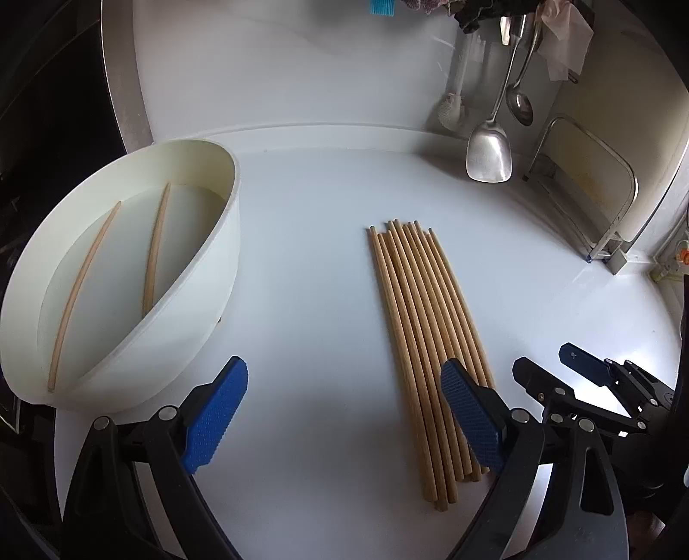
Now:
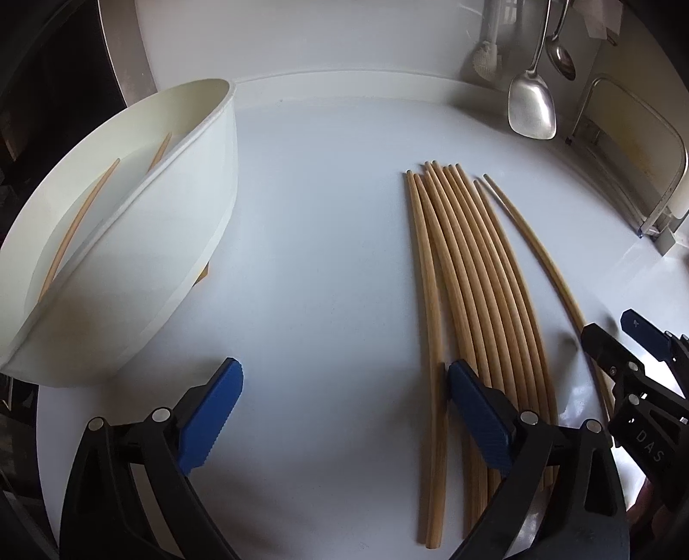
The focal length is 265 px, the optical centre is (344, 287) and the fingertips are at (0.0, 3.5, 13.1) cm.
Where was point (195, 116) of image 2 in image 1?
[193, 170]
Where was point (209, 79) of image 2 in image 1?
[208, 142]
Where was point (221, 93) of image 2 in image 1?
[226, 166]
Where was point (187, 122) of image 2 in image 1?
[187, 175]
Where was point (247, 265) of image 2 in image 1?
[251, 313]
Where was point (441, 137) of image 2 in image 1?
[405, 190]
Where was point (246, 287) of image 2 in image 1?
[252, 331]
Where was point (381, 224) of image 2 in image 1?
[353, 278]
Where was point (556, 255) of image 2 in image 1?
[503, 293]
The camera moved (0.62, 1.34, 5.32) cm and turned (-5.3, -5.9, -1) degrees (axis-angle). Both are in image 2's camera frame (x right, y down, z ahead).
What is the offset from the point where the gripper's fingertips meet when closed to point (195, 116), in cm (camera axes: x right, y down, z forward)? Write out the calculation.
In image 1: (193, 170)
Lens distortion: too large to triangulate
Depth ≈ 18.8 cm
Right of the camera ≈ -14.6 cm
Down from the camera ≈ -16.8 cm
Offset = (right, down, depth) − fingertips = (-14.6, -16.8, 18.8) − (0.0, 3.5, 13.1) = (-14.6, -20.3, 5.7) cm
Between the fingers? no
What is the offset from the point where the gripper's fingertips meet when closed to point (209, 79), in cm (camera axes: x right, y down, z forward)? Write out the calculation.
In image 1: (208, 142)
Lens distortion: too large to triangulate
Depth ≈ 14.9 cm
Right of the camera ≈ -11.4 cm
Down from the camera ≈ -17.5 cm
Offset = (right, down, depth) − fingertips = (-11.4, -17.5, 14.9) − (0.0, 3.5, 13.1) = (-11.4, -21.0, 1.8) cm
Between the fingers? no
